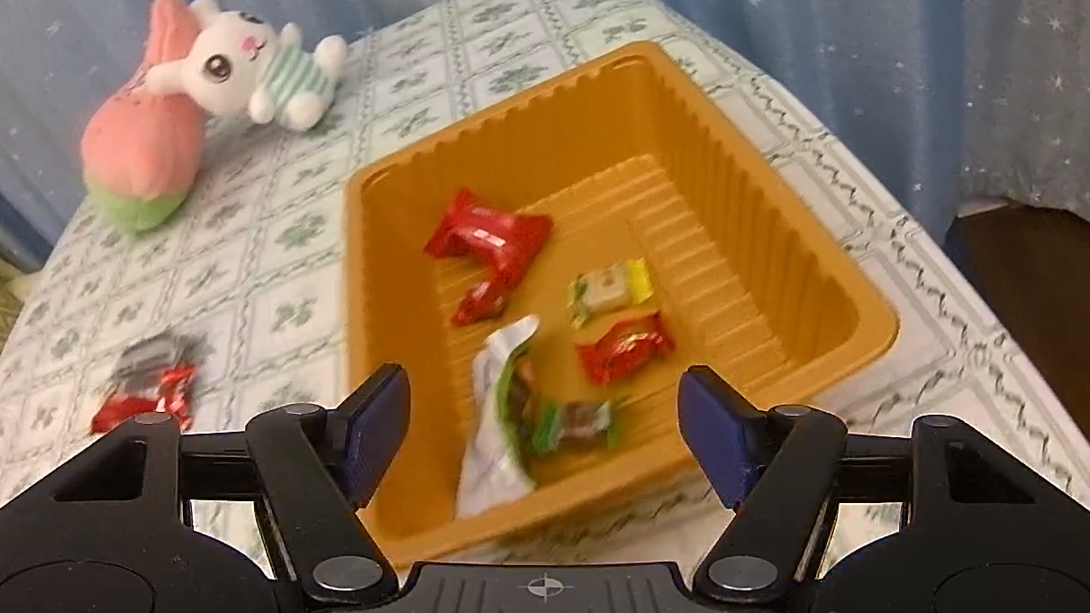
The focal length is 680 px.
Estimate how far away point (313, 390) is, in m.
0.386
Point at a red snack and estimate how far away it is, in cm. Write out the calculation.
Pixel: (633, 340)
Opposite edges: (584, 368), (664, 328)
Apparent size = √((664 - 584)² + (368 - 328)²) = 89 px
Real size ≈ 4.2 cm
Depth = focal length · real size / apparent size = 680 · 4.2 / 89 = 32.1 cm
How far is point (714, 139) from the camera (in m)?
0.323
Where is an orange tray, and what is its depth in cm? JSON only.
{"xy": [618, 149], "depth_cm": 43.1}
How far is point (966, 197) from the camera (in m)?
1.132
